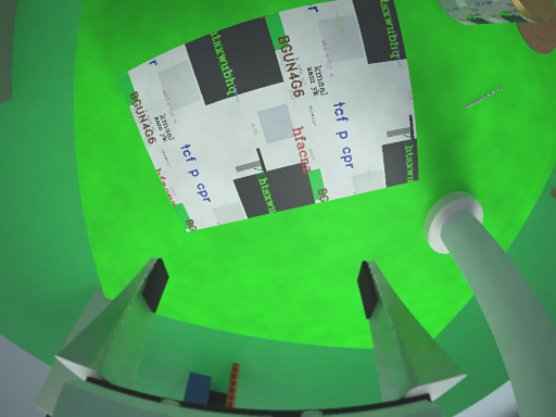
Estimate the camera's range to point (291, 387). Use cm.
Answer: 204.1 cm
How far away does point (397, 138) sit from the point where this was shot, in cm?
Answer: 26.5 cm
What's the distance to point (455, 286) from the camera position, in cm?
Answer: 38.4 cm
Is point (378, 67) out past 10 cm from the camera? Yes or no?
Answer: yes
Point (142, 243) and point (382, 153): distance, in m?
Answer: 0.336 m
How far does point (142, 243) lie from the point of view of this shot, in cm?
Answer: 35.1 cm
